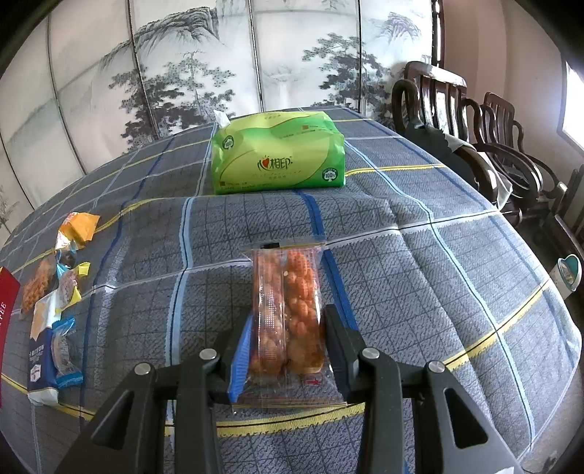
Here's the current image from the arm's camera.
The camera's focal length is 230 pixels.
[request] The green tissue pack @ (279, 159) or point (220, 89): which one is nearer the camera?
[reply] green tissue pack @ (279, 159)
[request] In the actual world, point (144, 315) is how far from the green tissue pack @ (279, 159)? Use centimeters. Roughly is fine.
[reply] 17
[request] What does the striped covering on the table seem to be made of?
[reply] Woven fabric
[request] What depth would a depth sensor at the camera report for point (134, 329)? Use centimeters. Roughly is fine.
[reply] 12
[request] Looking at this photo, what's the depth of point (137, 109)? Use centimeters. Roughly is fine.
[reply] 65
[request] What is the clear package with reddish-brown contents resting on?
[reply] The cloth-covered table
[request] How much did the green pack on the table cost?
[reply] The photo doesn't show a price, so I can't tell what it cost.
